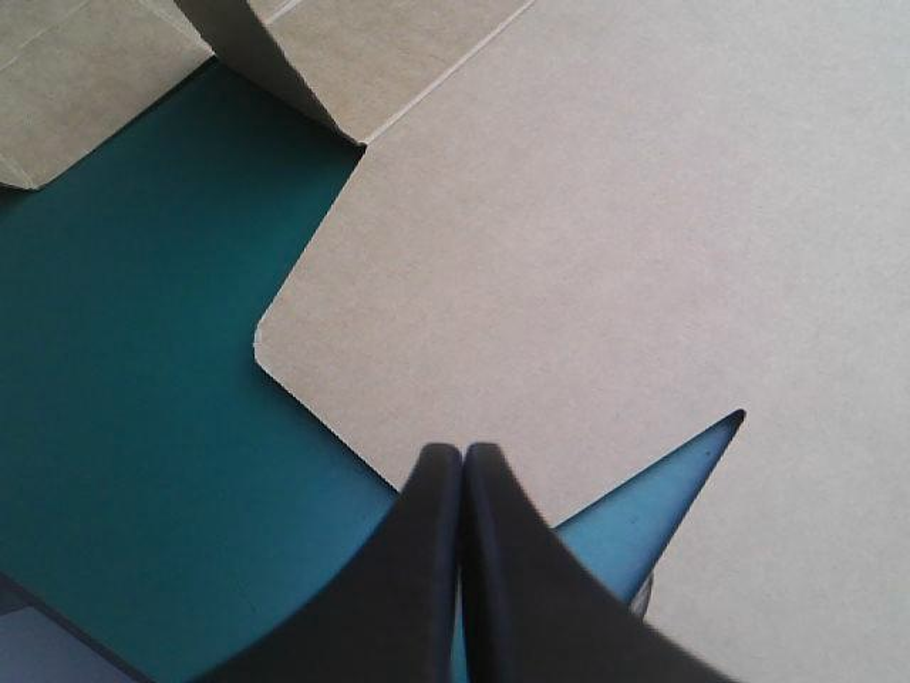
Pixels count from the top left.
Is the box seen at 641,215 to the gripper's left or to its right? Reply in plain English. In this image, the box seen at 641,215 sits on the gripper's right.
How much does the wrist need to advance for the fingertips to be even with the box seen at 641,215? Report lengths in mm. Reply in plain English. Moving straight along its axis, the tool tip reaches the level of the box seen at 641,215 after 176 millimeters.
